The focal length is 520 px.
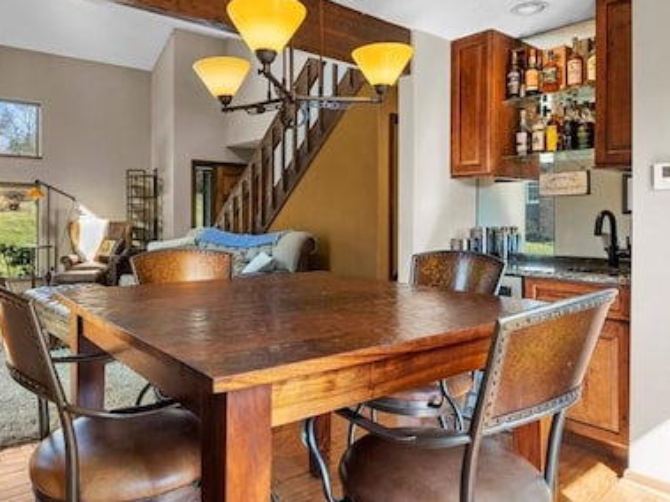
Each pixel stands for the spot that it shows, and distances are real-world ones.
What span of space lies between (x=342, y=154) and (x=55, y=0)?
5.15 meters

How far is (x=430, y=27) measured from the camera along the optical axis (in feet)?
10.9

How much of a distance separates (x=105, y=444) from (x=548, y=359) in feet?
3.57

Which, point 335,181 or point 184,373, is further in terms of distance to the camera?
point 335,181

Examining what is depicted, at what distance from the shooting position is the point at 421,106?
3.52 metres

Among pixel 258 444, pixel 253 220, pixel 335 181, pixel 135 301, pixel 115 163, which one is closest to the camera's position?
pixel 258 444

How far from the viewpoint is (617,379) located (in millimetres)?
2689

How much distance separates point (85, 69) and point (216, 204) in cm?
315

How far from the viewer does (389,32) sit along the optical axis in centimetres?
332

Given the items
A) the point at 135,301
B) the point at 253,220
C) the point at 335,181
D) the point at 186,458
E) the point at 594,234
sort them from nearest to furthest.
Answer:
the point at 186,458, the point at 135,301, the point at 594,234, the point at 335,181, the point at 253,220

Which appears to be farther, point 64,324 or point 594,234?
point 594,234

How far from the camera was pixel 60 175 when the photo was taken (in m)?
7.98

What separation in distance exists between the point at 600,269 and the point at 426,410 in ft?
5.60

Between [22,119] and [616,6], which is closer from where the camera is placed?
[616,6]

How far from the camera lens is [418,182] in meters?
3.50

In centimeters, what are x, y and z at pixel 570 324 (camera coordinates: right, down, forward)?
(47, 15, 111)

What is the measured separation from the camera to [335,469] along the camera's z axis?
8.01 ft

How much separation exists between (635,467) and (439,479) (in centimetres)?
181

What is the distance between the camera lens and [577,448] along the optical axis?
291cm

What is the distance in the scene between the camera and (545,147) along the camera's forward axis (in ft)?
10.8

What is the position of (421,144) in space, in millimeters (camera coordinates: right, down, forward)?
(569, -726, 3503)

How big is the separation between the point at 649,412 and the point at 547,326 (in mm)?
1853

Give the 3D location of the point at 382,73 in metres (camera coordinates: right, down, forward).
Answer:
(0.20, -0.76, 2.20)
